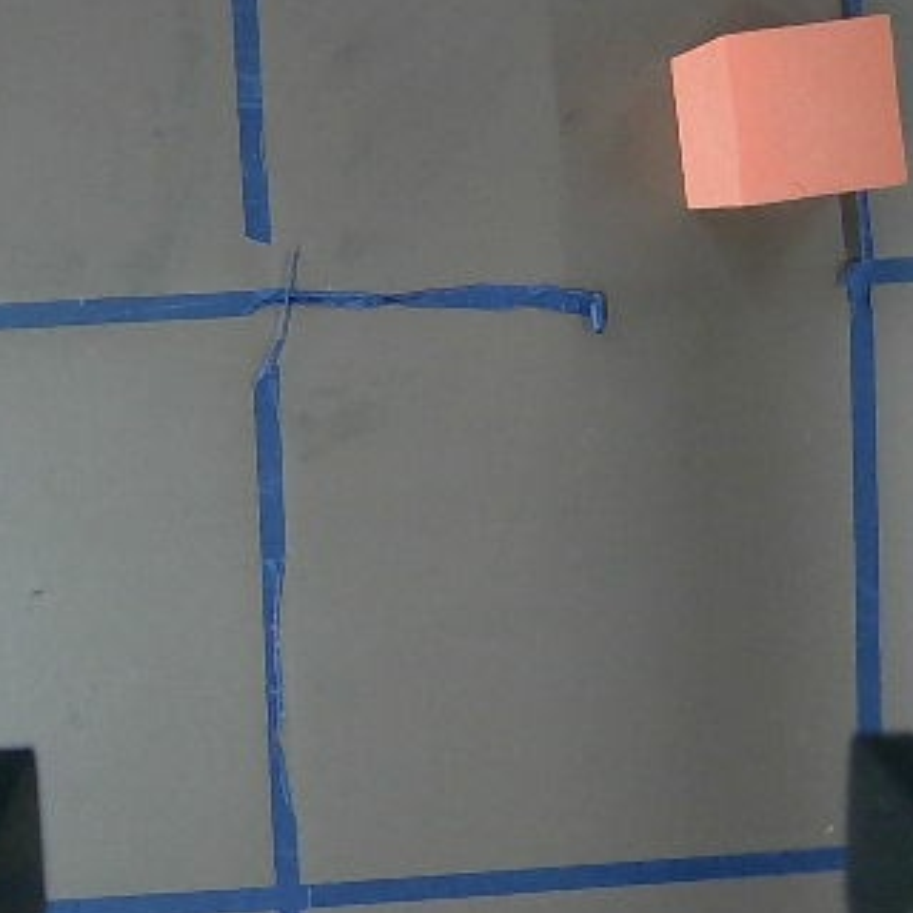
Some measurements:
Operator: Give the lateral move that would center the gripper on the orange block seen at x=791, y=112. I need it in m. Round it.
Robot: right 0.14 m
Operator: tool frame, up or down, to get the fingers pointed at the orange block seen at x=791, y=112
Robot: up
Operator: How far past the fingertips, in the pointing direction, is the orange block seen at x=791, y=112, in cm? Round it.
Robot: 31 cm
